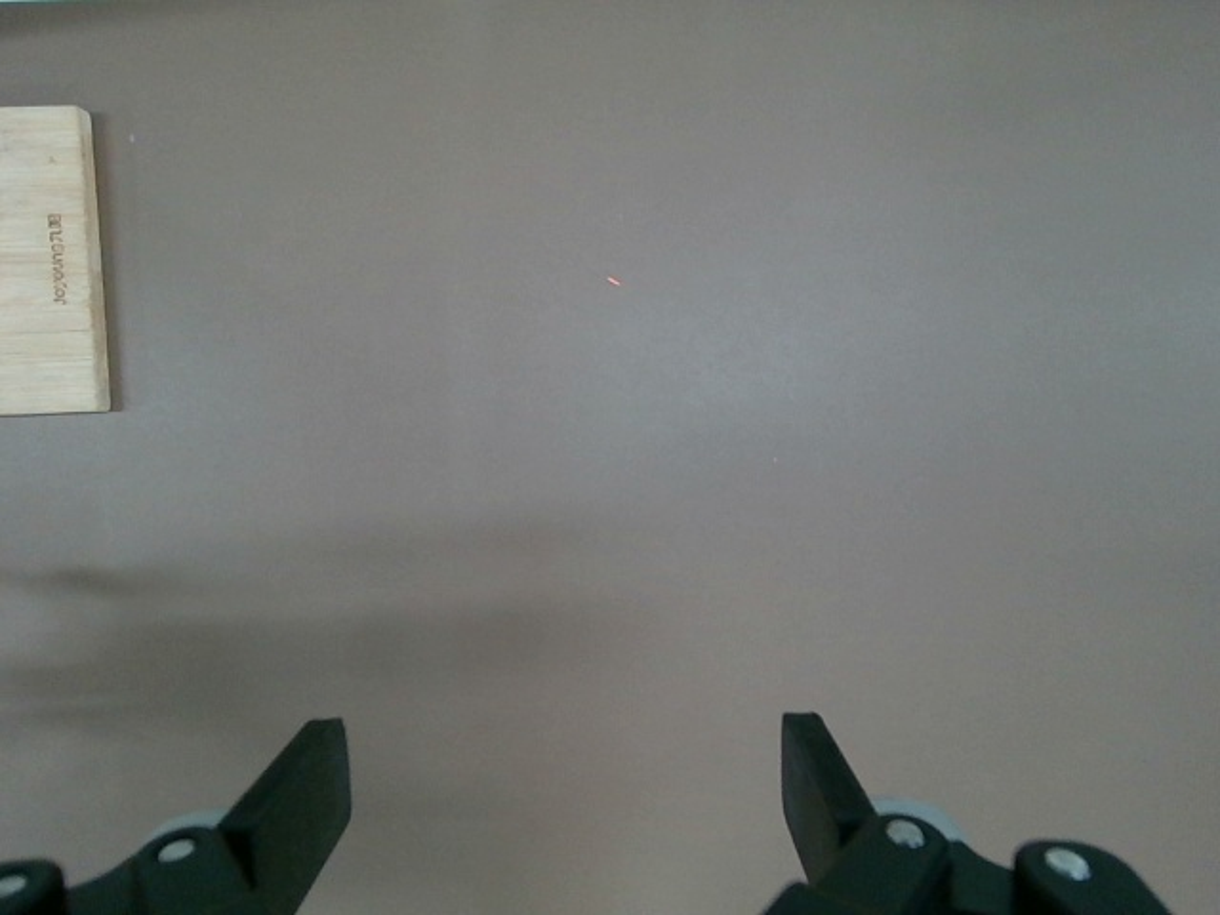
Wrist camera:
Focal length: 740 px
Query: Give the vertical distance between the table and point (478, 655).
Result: It's 0 millimeters up.
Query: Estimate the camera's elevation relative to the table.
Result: The camera is at 605 millimeters.
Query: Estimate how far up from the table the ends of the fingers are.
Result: The drop is 444 millimeters.
